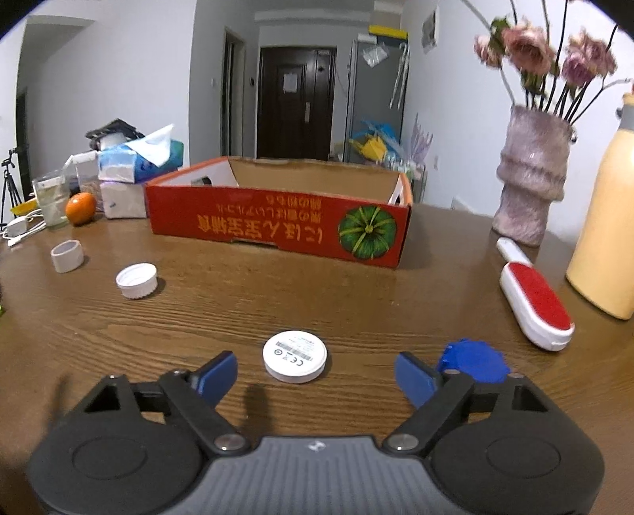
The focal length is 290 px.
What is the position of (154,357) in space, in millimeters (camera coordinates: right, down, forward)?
(-115, 50, 180)

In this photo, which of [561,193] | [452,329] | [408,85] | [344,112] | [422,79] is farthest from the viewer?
[344,112]

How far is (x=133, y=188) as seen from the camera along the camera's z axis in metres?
0.386

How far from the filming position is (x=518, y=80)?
666mm

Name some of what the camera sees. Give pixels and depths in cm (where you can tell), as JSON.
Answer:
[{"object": "cap", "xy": [137, 280], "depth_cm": 23.1}, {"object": "white round disc", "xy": [295, 355], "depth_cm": 18.2}, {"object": "open red cardboard box", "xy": [277, 222], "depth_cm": 30.8}, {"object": "red-and-white lint brush", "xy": [535, 293], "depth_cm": 22.8}, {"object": "blue lid", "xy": [474, 361], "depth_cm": 17.2}, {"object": "yellow bottle", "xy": [606, 230]}]

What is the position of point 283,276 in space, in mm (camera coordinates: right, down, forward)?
(-33, -9, 281)

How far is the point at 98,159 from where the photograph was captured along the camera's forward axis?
15.41 inches

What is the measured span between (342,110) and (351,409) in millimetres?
4743

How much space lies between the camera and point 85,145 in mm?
2228

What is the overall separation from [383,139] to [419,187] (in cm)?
71.3

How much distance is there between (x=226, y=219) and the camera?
1.051 ft

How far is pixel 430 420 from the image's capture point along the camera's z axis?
6.4 cm

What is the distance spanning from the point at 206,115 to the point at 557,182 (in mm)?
3145

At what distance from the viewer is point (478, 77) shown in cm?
95.8

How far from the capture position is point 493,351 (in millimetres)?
179

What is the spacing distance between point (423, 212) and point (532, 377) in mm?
392

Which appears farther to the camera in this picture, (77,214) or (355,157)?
(355,157)

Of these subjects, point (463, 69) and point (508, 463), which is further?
point (463, 69)
